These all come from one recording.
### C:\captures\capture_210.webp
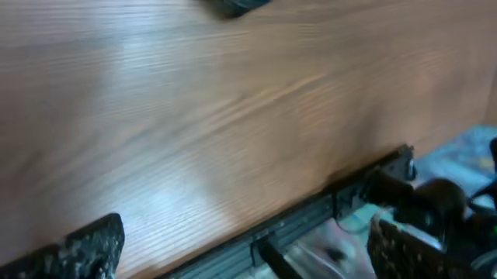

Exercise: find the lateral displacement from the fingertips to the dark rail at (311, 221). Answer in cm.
right 10.8 cm
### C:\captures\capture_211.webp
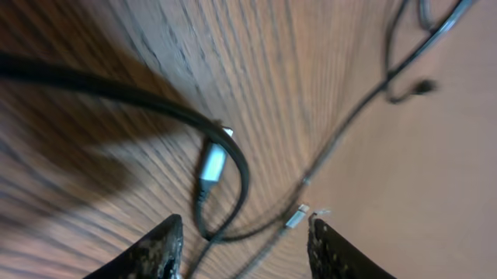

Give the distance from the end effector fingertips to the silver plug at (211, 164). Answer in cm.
3.8 cm
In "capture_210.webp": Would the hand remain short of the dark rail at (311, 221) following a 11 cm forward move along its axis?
yes
